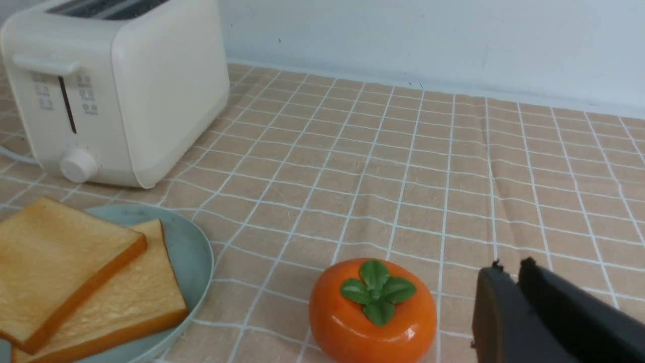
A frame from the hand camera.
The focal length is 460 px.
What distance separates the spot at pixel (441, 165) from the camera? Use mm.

Approximately 563 mm

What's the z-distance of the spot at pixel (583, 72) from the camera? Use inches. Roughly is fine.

Approximately 28 in

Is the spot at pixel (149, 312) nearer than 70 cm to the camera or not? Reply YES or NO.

YES

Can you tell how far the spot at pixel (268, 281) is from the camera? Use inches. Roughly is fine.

Approximately 16 in

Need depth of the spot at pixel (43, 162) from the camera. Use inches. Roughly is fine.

Approximately 18 in

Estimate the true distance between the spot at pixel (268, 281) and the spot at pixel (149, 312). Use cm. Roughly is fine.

Approximately 10 cm

